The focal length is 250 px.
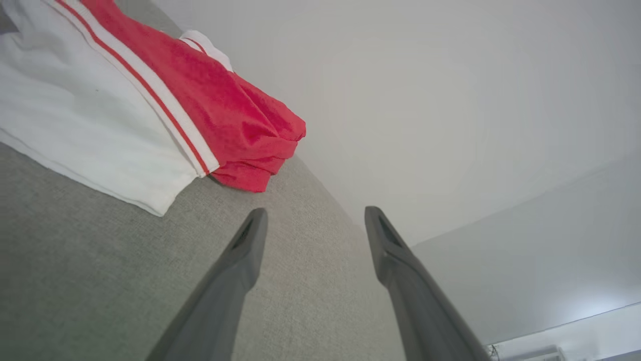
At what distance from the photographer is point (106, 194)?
158 millimetres

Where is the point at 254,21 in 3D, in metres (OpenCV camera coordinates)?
(-0.123, -0.294, 0.468)

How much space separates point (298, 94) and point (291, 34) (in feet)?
0.378

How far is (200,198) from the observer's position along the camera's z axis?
0.212m

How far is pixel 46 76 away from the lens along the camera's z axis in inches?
5.80

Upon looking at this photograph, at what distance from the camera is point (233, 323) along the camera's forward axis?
0.070 m

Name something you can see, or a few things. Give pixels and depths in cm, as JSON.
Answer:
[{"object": "garment", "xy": [150, 101], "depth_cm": 17.4}]

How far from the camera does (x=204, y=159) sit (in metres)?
0.203

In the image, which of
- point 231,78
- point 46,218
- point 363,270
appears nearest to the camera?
point 46,218

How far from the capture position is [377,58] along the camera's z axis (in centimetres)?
48.5

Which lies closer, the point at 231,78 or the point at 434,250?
the point at 231,78

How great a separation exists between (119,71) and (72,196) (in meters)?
0.086

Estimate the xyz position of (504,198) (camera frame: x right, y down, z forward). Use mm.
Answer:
(508, 68, 658)

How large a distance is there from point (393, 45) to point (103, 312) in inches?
21.23

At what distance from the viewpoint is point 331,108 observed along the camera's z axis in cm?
54.8

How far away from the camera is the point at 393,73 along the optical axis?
0.499m

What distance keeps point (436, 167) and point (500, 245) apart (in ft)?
1.372

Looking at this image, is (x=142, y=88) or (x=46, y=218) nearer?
(x=46, y=218)
